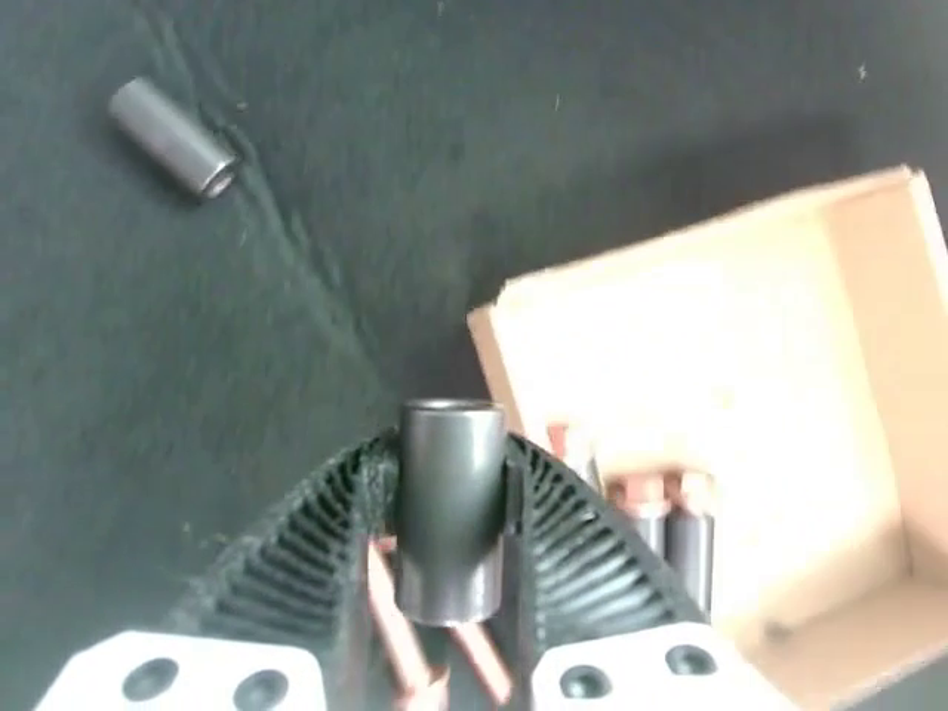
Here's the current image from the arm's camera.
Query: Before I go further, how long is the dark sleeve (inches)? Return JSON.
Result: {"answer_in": 1.6}
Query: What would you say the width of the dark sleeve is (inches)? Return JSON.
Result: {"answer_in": 0.8}
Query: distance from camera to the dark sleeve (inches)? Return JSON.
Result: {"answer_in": 4.7}
